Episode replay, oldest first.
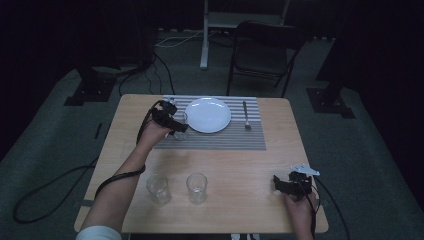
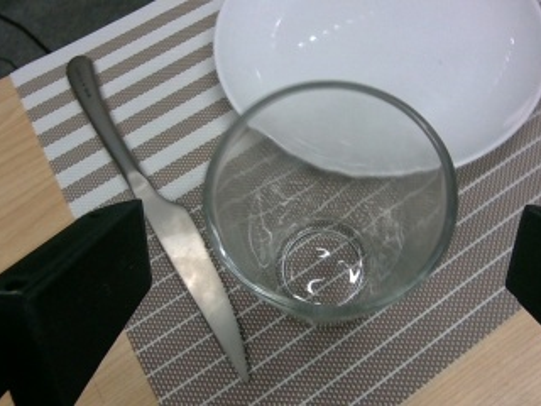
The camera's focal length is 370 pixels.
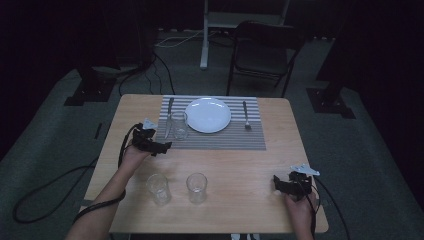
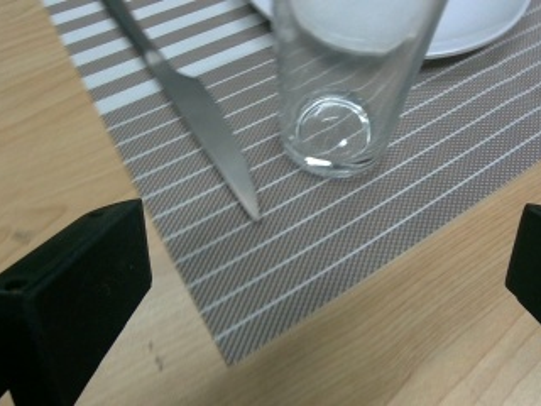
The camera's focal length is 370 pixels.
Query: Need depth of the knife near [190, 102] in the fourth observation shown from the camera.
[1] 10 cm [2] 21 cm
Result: 2
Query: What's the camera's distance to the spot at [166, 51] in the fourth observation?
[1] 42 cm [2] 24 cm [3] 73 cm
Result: 2
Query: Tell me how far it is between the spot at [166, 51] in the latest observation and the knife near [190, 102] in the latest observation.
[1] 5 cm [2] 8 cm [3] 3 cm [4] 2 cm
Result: 1
